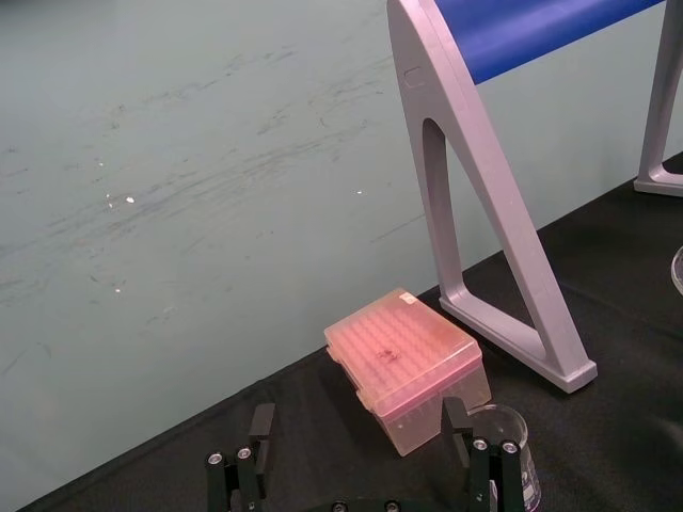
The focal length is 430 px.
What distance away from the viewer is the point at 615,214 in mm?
421

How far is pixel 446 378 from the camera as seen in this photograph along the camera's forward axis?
268mm

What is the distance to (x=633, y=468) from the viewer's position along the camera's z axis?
0.706 ft

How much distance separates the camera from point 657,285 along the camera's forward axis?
317mm

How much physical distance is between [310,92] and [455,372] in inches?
19.99

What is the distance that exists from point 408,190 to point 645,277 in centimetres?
44.2

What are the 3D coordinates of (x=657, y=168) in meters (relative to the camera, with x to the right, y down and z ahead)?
(0.306, -0.087, 0.410)

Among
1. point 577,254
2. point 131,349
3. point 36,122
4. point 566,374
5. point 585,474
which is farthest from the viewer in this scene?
point 131,349

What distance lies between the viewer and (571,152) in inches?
31.85

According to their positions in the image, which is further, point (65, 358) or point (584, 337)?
point (65, 358)

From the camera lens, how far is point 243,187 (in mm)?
652

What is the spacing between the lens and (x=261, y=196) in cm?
66.4

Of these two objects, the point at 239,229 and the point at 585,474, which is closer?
the point at 585,474

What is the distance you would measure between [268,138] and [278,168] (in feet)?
0.15

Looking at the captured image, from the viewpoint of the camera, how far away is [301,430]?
353 mm

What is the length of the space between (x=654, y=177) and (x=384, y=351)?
13.08 inches

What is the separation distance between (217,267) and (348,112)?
32.2cm

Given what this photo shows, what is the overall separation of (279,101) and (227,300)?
1.067 feet

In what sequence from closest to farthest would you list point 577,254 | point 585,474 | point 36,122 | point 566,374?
point 585,474, point 566,374, point 577,254, point 36,122

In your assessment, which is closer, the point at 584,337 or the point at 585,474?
the point at 585,474

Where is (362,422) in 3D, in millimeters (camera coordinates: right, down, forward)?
(14, 132, 334)

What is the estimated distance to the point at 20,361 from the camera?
63.8 cm

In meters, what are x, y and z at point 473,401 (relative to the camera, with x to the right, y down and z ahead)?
(0.086, 0.097, 0.282)
